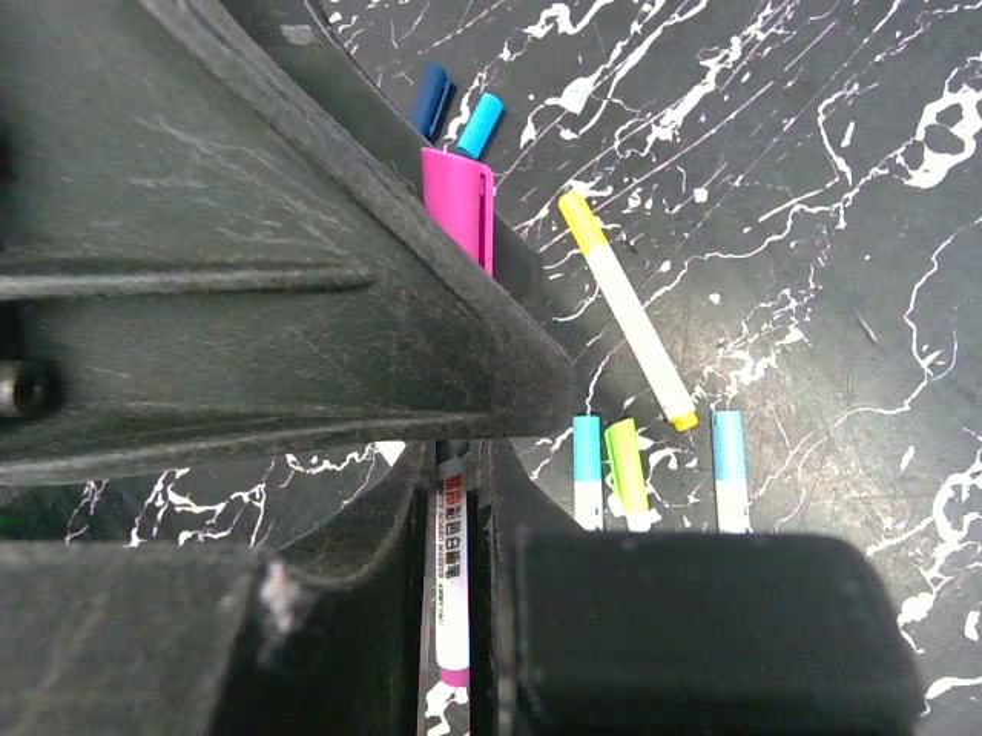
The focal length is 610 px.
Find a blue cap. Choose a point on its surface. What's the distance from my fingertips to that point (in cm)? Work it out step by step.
Where the fingertips would meet: pixel (459, 441), depth ≈ 14.9 cm
Blue cap: pixel (585, 425), depth ≈ 28.0 cm
Ahead = object depth - fingertip depth = 28.0 - 14.9 = 13.1 cm
Right of the fingertips ≈ 5.1 cm
Down from the fingertips ≈ 0.7 cm
Straight-line distance = √(ahead² + right² + down²) = √(13.1² + 5.1² + 0.7²) = 14.1 cm
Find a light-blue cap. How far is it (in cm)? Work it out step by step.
Position in the image: (728, 422)
Opposite edges: (726, 412), (731, 479)
Apparent size = √((731 - 726)² + (479 - 412)²) = 67 px
True size ≈ 2.9 cm
Depth = focal length × true size / apparent size = 610 × 2.9 / 67 = 26.4 cm
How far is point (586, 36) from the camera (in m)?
0.296
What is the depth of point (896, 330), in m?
0.250
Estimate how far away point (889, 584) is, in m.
0.247
